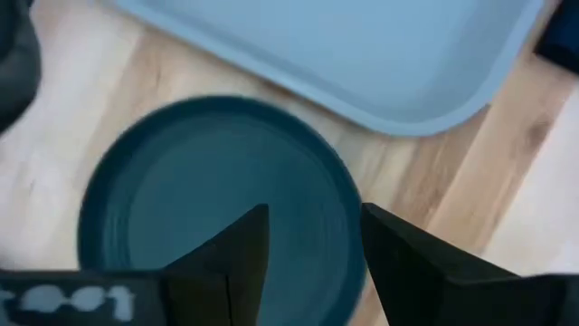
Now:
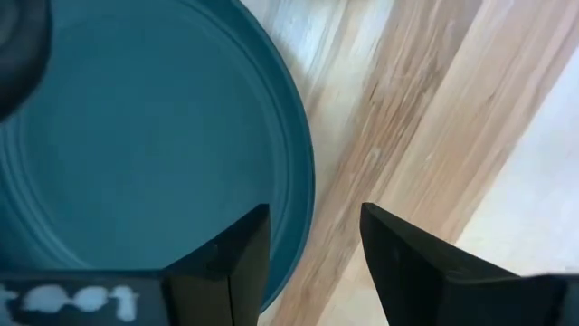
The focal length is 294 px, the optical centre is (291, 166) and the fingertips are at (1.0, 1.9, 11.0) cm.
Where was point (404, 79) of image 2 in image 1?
[417, 197]
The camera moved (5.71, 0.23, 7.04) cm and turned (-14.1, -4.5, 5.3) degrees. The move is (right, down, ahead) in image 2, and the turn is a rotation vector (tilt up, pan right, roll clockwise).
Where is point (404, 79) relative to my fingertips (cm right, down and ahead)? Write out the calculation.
Match in image 1: (417, 197)
Lens distortion: small
Corrected for the turn = (417, 197) rotated by (14.1, 4.5, -5.3) degrees = (446, 111)
Disparity in x = 446 − 404 = 42 px
Pixels from centre = 446 − 291 = 155 px
Depth = (focal length × move right − pixels from centre × move ahead) ÷ disparity = (294 × 5.71 − 155 × 7.04) ÷ 42 = (1678.74 − 1091.2) ÷ 42 = 587.54 ÷ 42 = 14.0 cm
Right of the camera = (x − centre x) × depth ÷ focal length = (404 − 291) × 14.0 ÷ 294 = 5.4 cm
Down from the camera = (y − centre y) × depth ÷ focal length = (79 − 166) × 14.0 ÷ 294 = -4.1 cm
Offset = (right, down, depth) − fingertips = (5.4, -4.1, 14.0) − (1.0, 1.9, 11.0) = (4.4, -6.0, 3.0) cm
Between the fingers? no
